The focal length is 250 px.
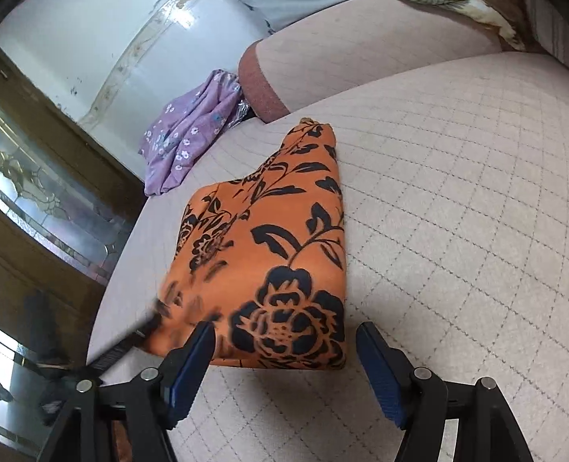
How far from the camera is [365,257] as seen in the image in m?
0.207

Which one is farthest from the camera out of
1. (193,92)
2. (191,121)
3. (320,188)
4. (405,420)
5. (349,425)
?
(193,92)

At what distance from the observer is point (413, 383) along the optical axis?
6.2 centimetres

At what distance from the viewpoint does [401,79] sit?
0.395 m

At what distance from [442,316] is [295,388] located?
12.3 cm

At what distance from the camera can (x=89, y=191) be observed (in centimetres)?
90.8

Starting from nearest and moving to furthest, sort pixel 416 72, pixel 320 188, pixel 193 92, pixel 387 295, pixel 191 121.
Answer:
pixel 387 295 → pixel 320 188 → pixel 416 72 → pixel 191 121 → pixel 193 92

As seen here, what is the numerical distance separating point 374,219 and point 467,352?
0.490ft

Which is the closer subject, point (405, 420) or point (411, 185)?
point (405, 420)

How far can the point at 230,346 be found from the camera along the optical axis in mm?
165

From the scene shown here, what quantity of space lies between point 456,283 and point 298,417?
15.4 centimetres

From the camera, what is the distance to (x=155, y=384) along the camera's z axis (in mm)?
63

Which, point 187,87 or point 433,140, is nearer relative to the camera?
point 433,140

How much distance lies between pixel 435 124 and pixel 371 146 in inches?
3.81

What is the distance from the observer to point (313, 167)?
243 mm

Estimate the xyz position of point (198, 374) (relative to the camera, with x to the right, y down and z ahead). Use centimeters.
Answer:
(-3.5, 5.6, 8.2)

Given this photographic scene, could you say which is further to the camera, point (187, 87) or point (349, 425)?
point (187, 87)

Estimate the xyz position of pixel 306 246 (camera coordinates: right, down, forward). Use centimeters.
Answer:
(1.5, 1.1, 17.7)

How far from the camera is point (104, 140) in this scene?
96.4 centimetres

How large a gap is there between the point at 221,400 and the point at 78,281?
42.00 inches

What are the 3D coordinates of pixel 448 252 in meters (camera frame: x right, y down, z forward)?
(0.130, 0.014, 0.165)

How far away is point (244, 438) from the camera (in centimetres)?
14.7

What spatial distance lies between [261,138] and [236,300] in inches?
18.06
